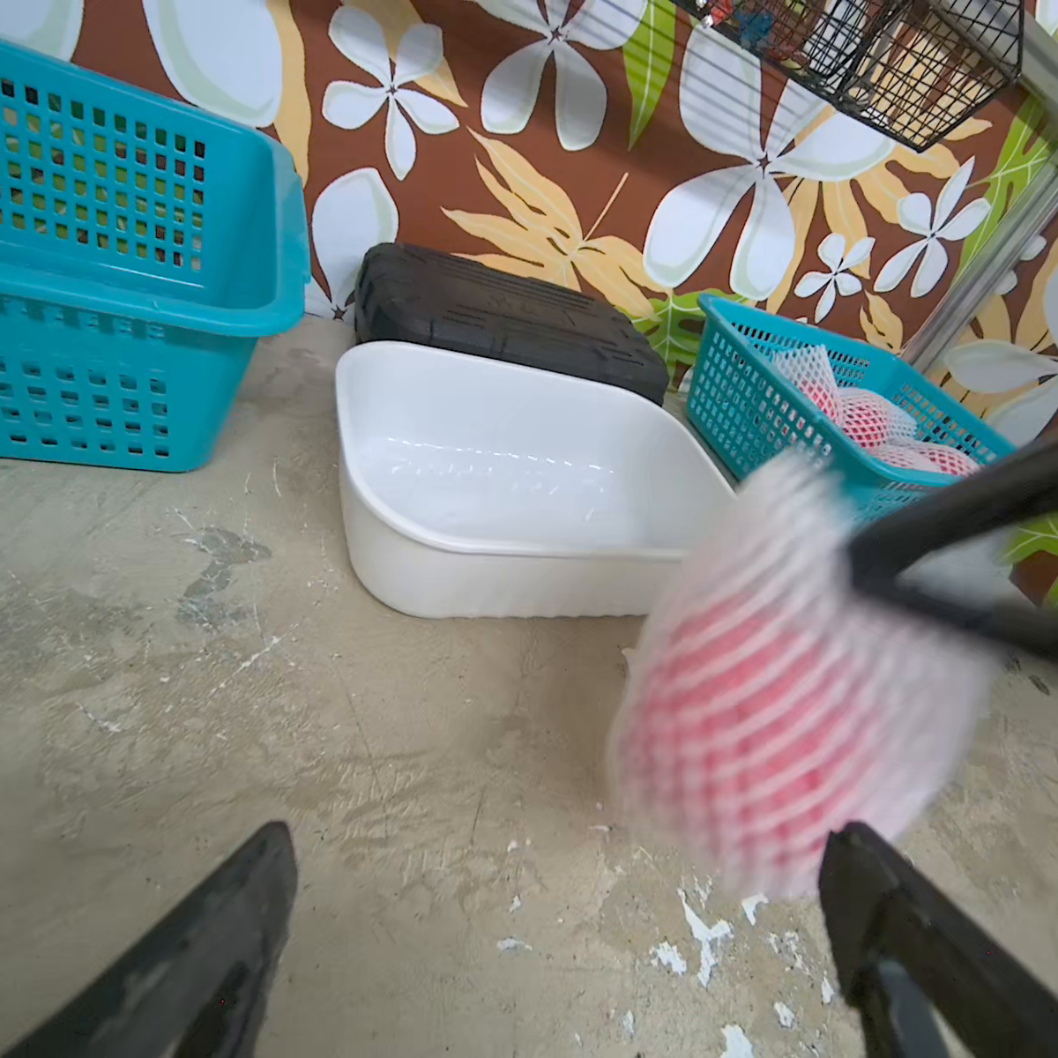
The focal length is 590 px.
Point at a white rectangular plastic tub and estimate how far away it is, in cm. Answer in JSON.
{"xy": [530, 494], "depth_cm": 41.0}
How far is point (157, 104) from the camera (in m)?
0.371
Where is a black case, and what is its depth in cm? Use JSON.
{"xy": [430, 299], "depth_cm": 41.1}
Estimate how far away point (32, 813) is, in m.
0.188
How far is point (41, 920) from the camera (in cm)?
17.2
